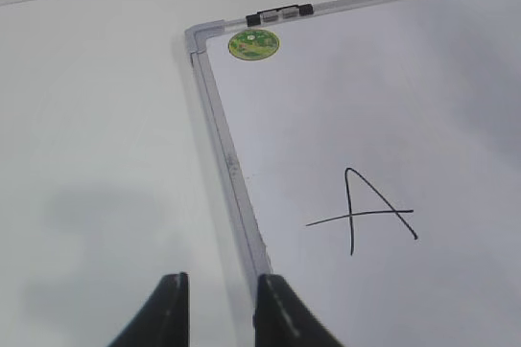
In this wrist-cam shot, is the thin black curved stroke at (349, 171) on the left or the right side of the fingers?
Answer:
Right
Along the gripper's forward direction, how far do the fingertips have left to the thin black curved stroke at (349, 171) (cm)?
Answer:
29.0 cm
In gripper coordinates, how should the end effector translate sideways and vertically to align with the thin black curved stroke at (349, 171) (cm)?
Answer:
11.4 cm to the right, 6.1 cm down
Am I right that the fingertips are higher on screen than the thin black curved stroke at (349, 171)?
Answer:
No
